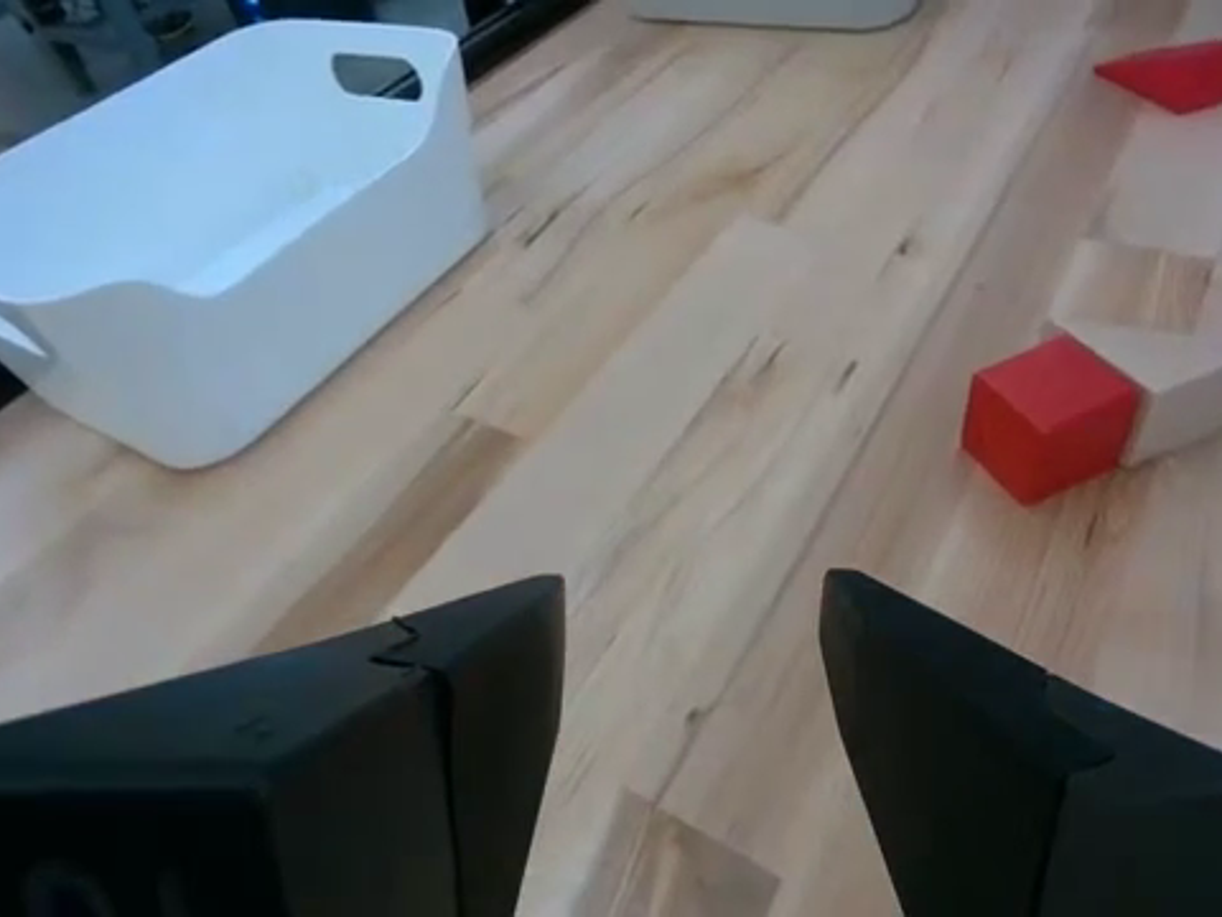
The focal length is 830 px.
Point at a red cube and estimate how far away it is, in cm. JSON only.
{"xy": [1050, 419], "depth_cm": 21.5}
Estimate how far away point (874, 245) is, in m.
0.33
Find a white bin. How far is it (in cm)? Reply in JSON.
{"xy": [174, 255], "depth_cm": 38.6}
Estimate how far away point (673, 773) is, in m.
0.20
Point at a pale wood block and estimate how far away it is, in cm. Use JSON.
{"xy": [1197, 373], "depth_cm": 21.7}
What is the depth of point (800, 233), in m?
0.34
